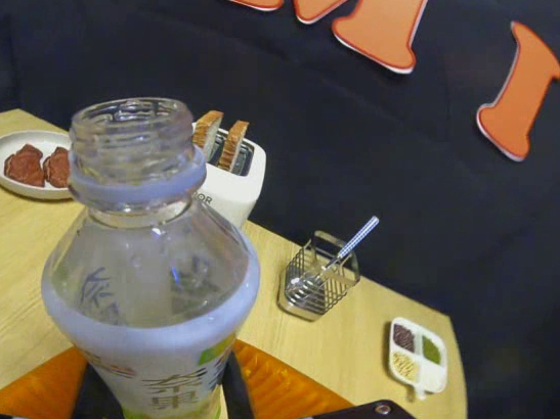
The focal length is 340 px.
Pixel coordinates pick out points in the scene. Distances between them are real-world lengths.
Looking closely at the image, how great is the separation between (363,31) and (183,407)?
56.8cm

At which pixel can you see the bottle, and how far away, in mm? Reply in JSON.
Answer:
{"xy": [149, 276], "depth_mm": 75}

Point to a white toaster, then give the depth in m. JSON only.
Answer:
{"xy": [232, 177], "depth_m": 0.348}

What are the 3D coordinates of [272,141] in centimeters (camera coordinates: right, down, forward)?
(-0.8, -13.0, 55.7)

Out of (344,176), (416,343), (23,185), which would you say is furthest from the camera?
(344,176)

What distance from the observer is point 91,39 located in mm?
505

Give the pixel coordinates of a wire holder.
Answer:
(318, 276)

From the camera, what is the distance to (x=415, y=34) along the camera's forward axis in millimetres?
446

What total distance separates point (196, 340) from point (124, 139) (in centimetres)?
5.9

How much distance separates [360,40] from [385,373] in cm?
55.6

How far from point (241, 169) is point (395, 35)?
365 mm

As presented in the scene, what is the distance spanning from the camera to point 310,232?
62.1cm

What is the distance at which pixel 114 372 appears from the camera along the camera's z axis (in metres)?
0.080

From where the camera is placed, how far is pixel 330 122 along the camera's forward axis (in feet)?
1.741

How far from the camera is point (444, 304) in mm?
645

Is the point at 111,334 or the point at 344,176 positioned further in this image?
the point at 344,176

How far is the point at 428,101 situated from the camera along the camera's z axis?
19.40 inches

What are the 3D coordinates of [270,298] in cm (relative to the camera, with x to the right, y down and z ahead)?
(-0.7, 13.9, 44.7)

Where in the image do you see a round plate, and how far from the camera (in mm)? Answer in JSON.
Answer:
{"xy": [28, 191], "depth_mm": 374}

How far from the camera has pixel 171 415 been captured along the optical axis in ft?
0.365

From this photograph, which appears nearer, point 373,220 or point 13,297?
point 13,297
